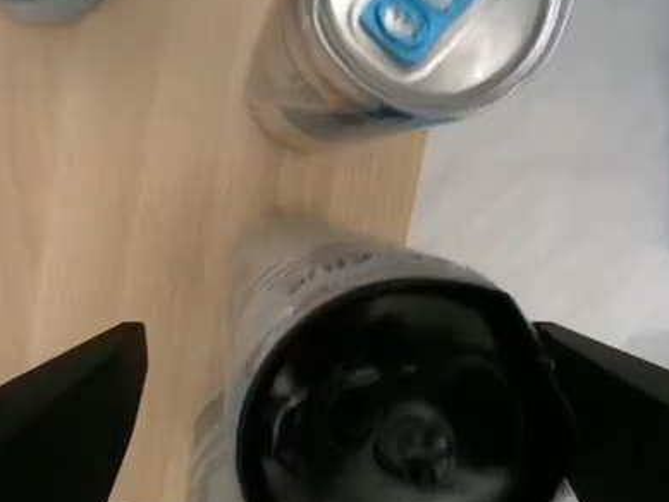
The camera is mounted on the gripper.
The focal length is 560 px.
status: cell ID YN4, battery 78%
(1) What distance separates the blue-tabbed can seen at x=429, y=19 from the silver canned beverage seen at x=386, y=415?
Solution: 7.1 cm.
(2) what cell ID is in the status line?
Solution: YN4
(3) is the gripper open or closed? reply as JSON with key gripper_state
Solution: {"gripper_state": "open"}
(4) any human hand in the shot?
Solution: No, none visible.
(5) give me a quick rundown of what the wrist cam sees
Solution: A light wood surface with a white area along the right side. A silver-topped can with a blue pull tab is at the top, and a cylindrical item with a glossy black top is at the bottom between two dark gripper fingers. A bit of another greyish object shows in the top left corner.
